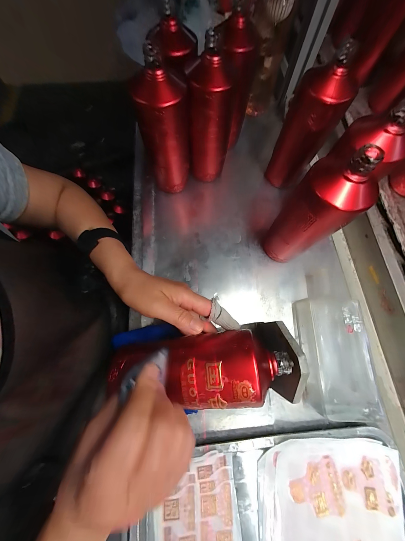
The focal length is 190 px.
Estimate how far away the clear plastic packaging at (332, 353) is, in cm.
30.1
